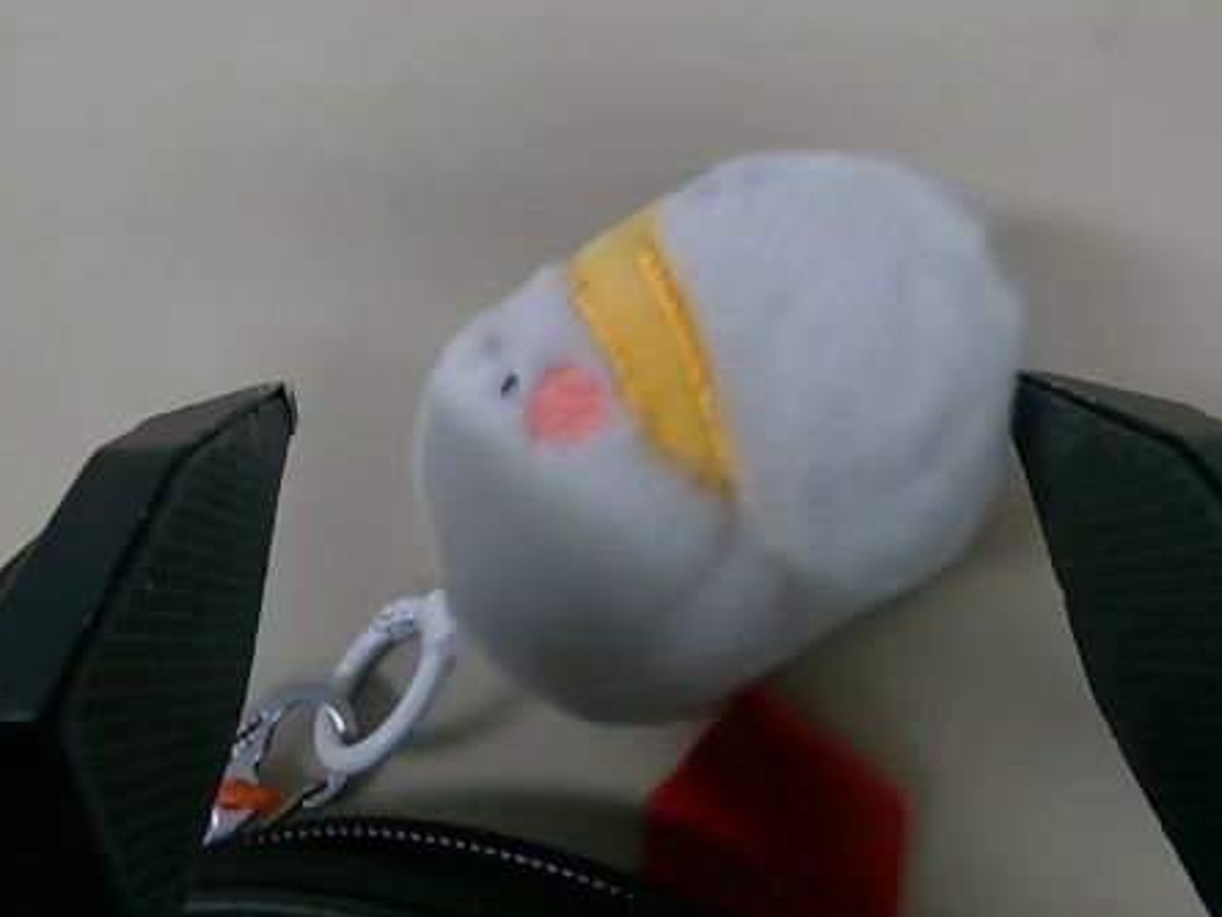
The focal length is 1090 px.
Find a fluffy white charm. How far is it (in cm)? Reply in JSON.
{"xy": [725, 433], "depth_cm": 9.4}
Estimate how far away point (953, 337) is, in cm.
9.4
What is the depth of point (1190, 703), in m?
0.073
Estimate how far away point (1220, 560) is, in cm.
7.1
